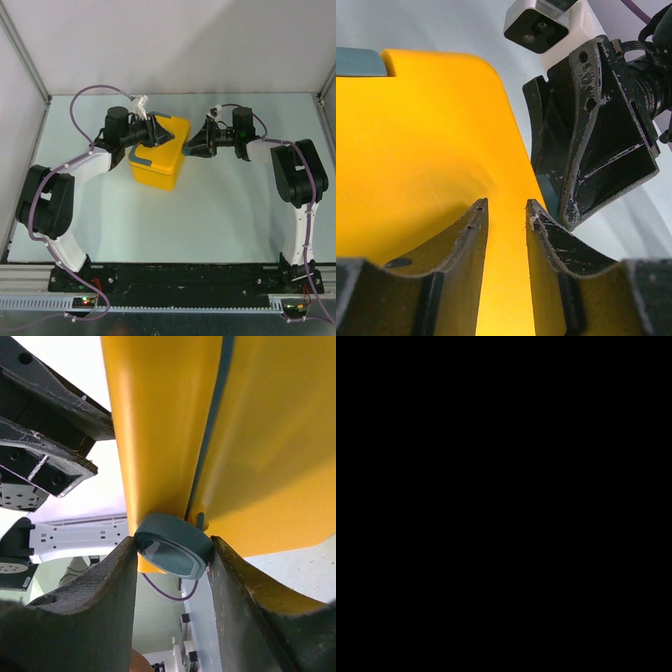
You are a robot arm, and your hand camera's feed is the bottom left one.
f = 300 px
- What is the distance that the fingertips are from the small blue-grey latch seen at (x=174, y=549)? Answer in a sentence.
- The Euclidean distance from the gripper fingertips to the small blue-grey latch seen at (x=174, y=549) is 0.017 m.
